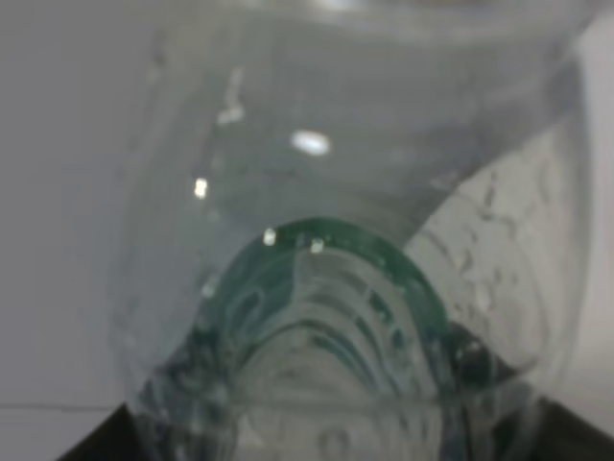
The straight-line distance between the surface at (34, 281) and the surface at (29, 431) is 8.7 centimeters.
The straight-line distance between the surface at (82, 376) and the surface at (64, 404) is 1.9 centimeters.
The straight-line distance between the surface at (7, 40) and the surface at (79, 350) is 16.3 centimeters.
